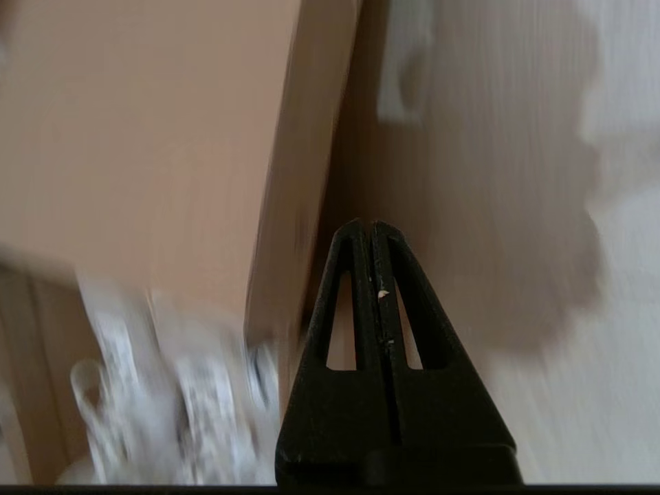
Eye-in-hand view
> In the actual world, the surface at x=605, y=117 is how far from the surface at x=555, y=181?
3.9 cm
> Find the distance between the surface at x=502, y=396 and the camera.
28.4 cm
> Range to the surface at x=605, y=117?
22.5 cm
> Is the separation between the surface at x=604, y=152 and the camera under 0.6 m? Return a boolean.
true
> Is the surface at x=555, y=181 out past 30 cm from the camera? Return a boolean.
false
